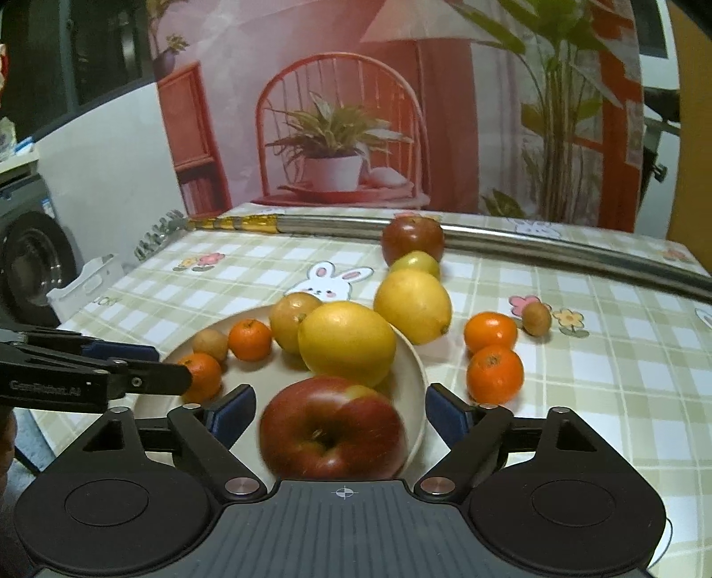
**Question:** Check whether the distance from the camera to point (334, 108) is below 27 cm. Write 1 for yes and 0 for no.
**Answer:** 0

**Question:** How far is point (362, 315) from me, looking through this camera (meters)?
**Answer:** about 0.202 m

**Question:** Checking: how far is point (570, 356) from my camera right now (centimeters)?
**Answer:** about 21.4 cm

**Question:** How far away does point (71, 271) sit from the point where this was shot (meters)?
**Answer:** about 1.124 m

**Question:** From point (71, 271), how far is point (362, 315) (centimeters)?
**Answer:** about 154.4 cm

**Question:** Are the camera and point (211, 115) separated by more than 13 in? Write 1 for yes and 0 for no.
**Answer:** 1

